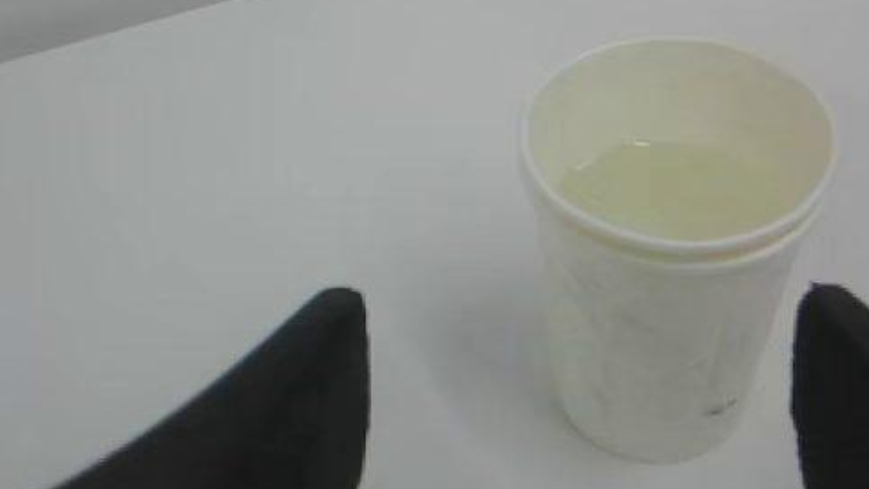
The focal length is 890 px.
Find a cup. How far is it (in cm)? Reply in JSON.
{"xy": [658, 321], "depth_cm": 18.9}
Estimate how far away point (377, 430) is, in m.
0.241
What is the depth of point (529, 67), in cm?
38.6
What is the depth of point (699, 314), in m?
0.187
